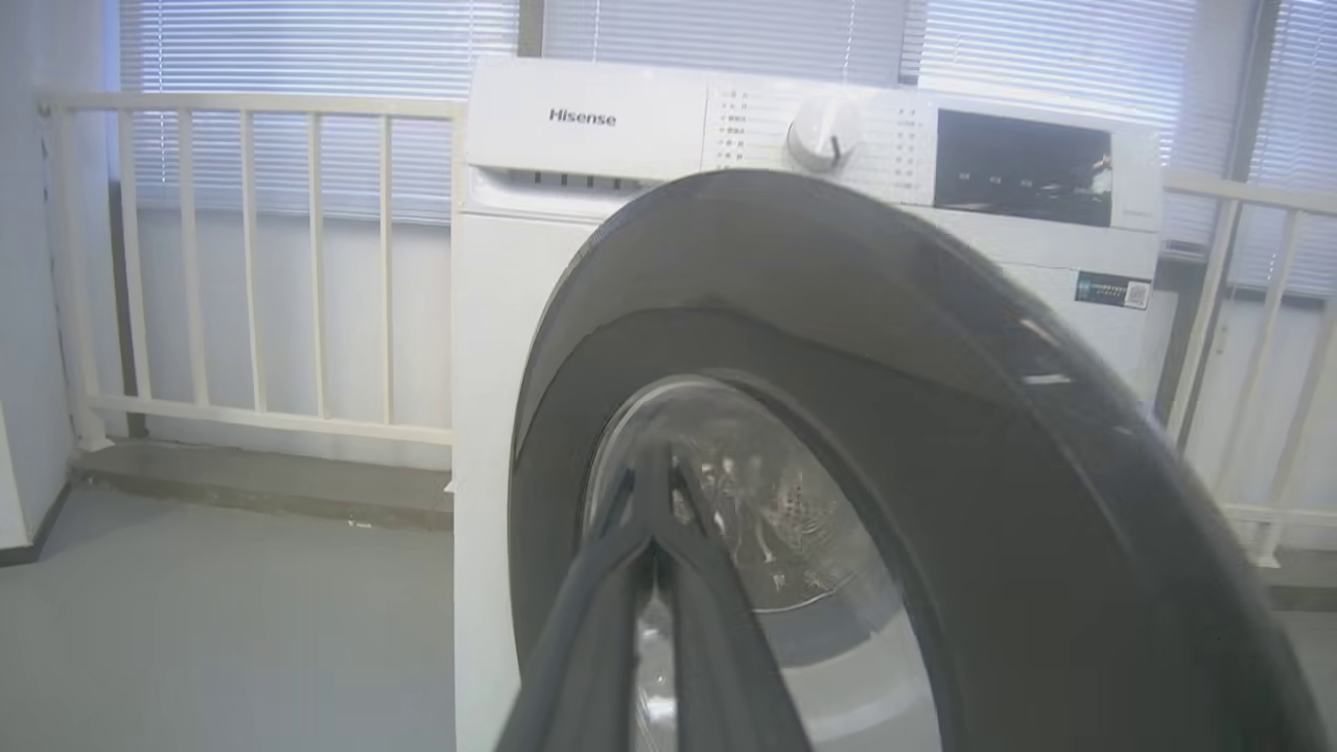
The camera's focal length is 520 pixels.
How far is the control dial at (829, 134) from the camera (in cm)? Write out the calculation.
Physical span ~ 5.4 cm
Edges: (788, 134), (860, 134)
Apparent span = 860 - 788 = 72 px
Depth = focal length * physical span / apparent span = 520 * 5.4 / 72 = 39.0 cm
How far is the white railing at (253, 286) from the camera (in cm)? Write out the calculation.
Physical span ~ 74.5 cm
Edges: (253, 95), (253, 426)
Apparent span = 426 - 95 = 331 px
Depth = focal length * physical span / apparent span = 520 * 74.5 / 331 = 117.0 cm
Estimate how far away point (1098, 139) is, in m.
0.39
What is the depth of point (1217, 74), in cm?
97.7
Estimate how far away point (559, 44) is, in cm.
102.0
